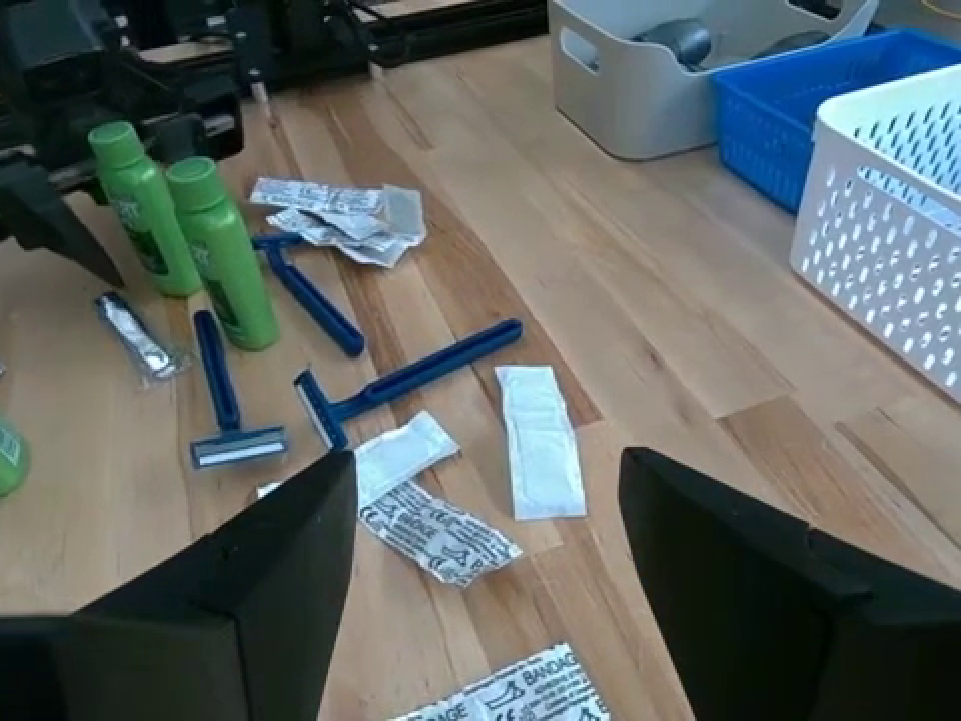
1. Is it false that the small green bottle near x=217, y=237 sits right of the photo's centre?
yes
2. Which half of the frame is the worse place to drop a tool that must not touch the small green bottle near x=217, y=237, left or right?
left
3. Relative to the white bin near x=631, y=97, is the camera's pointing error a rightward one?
no
